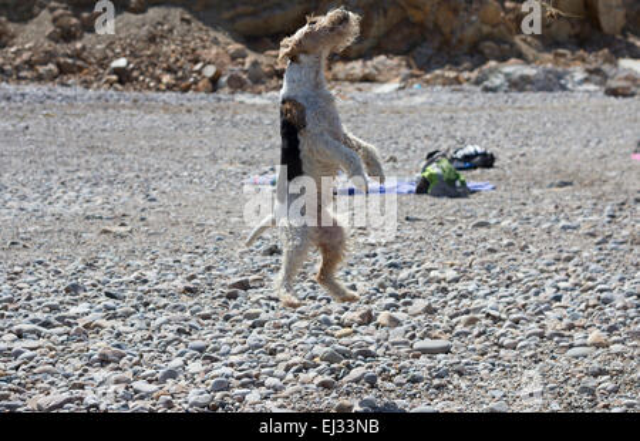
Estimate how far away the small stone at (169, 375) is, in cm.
844.5
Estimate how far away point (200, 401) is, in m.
7.76
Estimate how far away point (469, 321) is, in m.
9.97
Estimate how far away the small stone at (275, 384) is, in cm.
820.0
